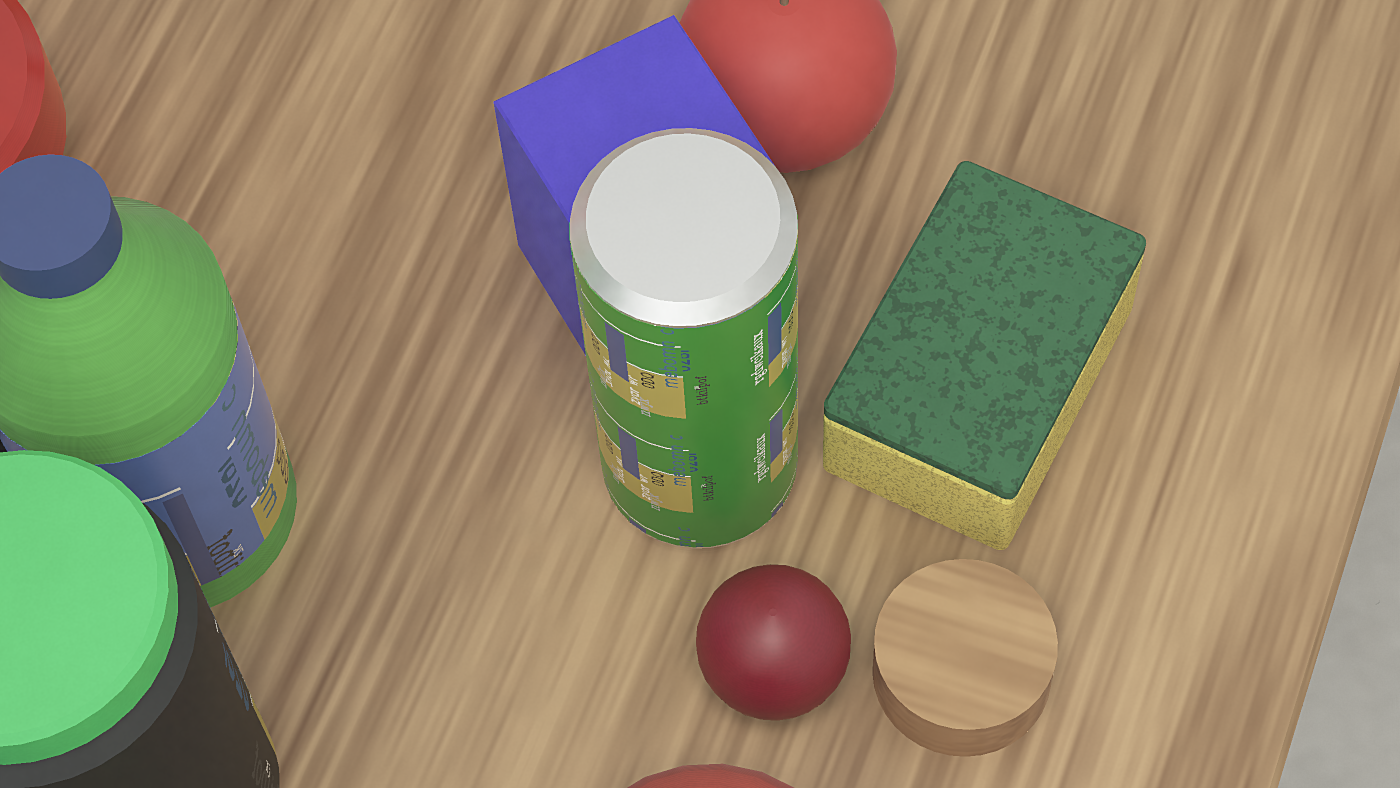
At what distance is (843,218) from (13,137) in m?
0.232

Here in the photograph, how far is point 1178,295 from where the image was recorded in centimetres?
80.7

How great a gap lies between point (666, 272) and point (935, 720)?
0.481ft

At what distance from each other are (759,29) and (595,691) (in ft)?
0.602

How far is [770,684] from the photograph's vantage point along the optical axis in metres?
0.725

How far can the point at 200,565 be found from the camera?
75.0 centimetres

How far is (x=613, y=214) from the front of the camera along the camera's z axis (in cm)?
66.9

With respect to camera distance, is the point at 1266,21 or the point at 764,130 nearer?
the point at 764,130

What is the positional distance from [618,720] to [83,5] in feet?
0.916

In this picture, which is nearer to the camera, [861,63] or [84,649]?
[84,649]

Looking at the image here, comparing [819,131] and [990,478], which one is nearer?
[990,478]

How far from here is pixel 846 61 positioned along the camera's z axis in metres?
0.785

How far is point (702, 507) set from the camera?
74.9 centimetres

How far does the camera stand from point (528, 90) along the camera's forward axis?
0.752 metres

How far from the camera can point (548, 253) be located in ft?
2.565

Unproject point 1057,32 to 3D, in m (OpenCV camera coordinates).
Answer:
(0.105, -0.106, 0.847)

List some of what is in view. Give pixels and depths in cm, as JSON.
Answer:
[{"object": "bottle", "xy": [138, 366], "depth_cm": 67.0}, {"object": "sponge", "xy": [981, 354], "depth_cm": 75.6}]

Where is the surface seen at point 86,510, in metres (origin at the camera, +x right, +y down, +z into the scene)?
(-0.134, 0.025, 0.632)
